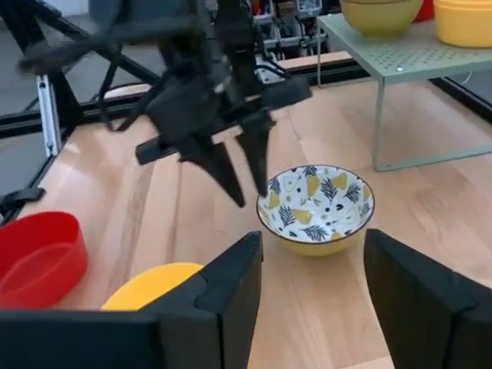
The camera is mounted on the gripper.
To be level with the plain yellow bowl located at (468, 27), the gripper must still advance 32.4cm.
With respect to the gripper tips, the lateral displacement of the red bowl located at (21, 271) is 30.9cm to the left.
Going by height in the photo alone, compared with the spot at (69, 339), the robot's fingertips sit higher.
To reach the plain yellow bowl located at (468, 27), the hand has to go right.
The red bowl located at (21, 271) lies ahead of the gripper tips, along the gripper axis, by 22.5cm.
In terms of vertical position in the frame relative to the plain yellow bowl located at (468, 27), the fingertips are further down.
